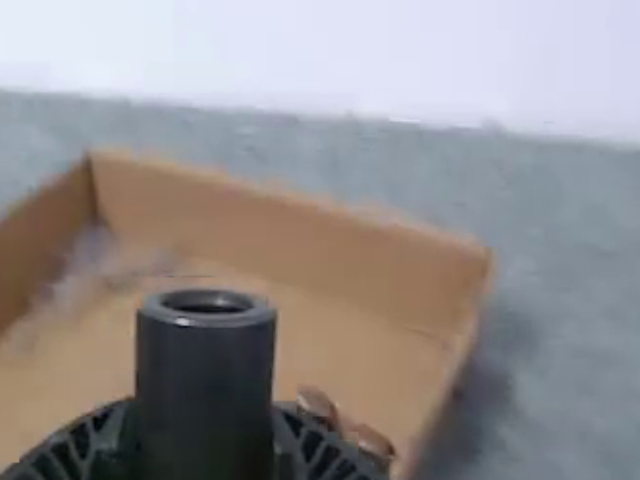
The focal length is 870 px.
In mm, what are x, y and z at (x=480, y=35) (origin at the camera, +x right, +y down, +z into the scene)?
(82, -104, 452)

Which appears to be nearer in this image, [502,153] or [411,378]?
[411,378]

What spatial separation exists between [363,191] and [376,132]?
0.055 meters

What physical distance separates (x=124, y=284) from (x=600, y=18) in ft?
0.871

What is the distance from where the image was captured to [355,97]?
48.4 centimetres

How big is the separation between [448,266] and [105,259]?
0.143m

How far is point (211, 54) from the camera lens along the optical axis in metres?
0.486

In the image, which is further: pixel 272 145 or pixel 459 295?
pixel 272 145

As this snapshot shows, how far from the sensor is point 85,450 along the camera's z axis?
0.110m

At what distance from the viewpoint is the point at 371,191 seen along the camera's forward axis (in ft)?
1.373

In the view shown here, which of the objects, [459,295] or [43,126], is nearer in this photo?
[459,295]

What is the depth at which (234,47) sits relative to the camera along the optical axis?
48.0 cm

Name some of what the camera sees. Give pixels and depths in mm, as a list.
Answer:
- black sleeve [205,363]: 109 mm

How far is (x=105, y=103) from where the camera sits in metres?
0.487

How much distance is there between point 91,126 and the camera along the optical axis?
1.527 ft

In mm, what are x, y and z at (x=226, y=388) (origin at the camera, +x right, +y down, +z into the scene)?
(-12, 19, 111)

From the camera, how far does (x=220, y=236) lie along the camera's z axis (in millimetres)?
346

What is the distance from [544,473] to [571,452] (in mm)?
14
